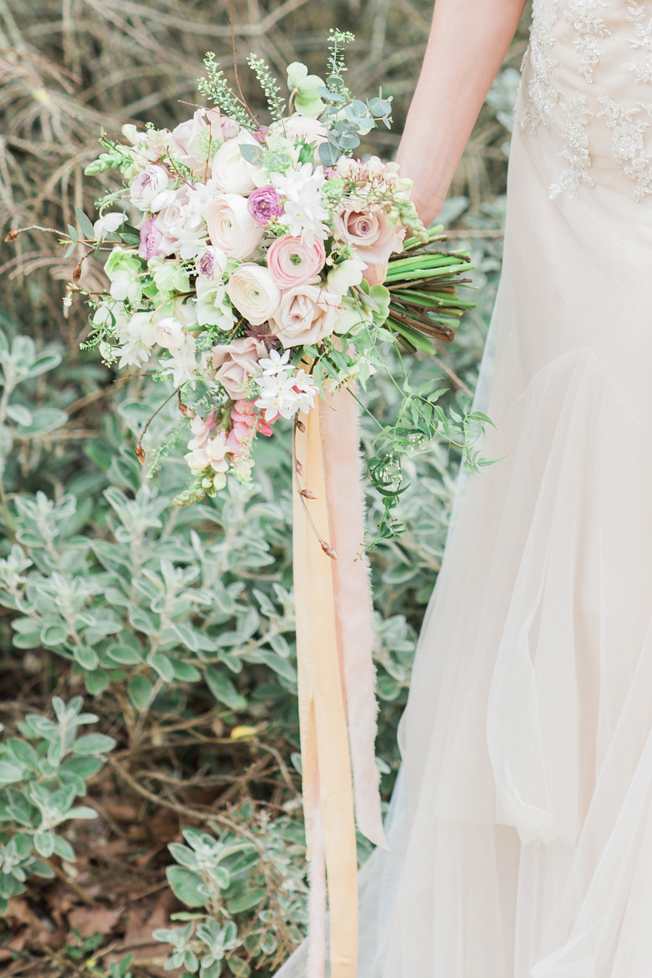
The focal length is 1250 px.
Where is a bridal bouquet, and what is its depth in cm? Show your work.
Pixel: (265, 266)
Endpoints: (249, 59), (249, 477)
Size in the image = 477 - 59 = 418 px
True size ~ 35.0 cm
Distance = focal length * true size / size in the image = 1250 * 35.0 / 418 = 104.7 cm
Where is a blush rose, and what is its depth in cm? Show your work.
Pixel: (369, 238)
Endpoints: (348, 206), (386, 269)
Size in the image = sqrt((386 - 348)**2 + (269 - 206)**2) = 74 px
True size ~ 6.1 cm
Distance = focal length * true size / size in the image = 1250 * 6.1 / 74 = 103.0 cm
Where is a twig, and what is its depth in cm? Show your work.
Pixel: (303, 498)
Endpoints: (294, 417), (331, 559)
Size in the image = sqrt((331 - 294)**2 + (559 - 417)**2) = 147 px
True size ~ 12.9 cm
Distance = focal length * true size / size in the image = 1250 * 12.9 / 147 = 109.7 cm
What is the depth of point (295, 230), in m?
0.988
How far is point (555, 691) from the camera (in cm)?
117.7
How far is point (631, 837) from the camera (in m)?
1.092
